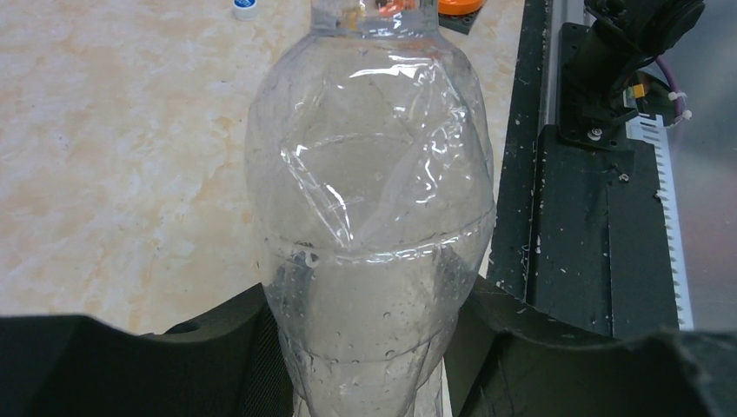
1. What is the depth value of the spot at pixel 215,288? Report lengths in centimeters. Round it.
29
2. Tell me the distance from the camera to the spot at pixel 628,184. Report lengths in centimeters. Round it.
36
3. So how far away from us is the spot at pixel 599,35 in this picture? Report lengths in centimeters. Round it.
37
